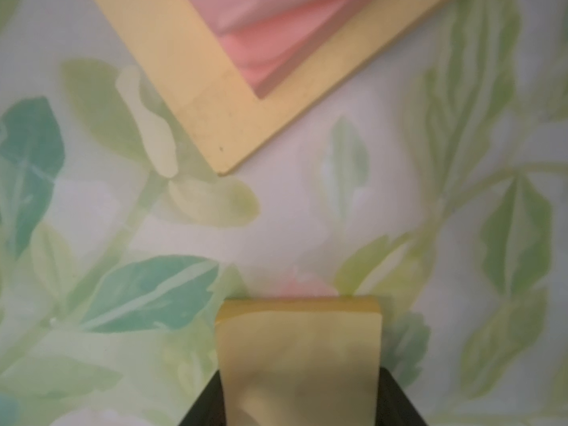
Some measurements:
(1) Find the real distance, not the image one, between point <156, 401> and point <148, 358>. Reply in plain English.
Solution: 0.02 meters
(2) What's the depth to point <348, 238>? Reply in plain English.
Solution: Close to 0.08 meters.
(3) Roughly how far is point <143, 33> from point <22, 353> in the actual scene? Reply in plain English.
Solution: Somewhere around 0.11 meters.
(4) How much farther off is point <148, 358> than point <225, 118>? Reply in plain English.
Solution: 0.03 meters, approximately.
